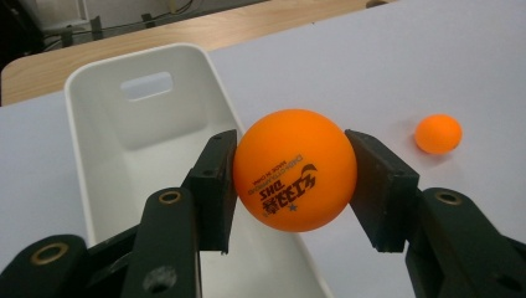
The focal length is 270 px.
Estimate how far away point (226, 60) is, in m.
0.341
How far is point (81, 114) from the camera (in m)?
0.182
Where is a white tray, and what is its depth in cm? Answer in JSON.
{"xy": [148, 102], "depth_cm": 23.3}
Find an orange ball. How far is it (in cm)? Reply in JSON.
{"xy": [439, 129], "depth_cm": 25.6}
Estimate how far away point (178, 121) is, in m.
0.260
